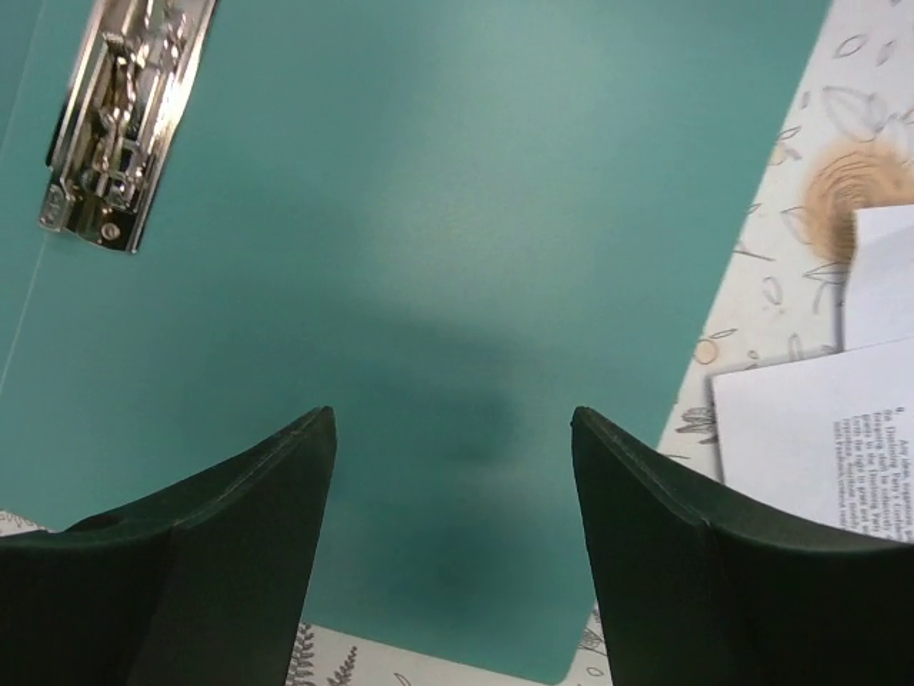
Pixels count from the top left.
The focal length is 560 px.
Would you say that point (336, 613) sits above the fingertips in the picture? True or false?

False.

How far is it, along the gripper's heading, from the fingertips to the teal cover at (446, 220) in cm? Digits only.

8.0

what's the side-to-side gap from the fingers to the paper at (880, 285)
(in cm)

15.7 to the right

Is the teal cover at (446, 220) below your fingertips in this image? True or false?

False.

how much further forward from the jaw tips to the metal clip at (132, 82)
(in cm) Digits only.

10.7

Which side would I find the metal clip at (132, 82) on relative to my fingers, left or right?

left

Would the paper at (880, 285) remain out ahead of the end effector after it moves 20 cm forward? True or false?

False.

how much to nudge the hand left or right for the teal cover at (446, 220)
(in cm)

0.3 to the left

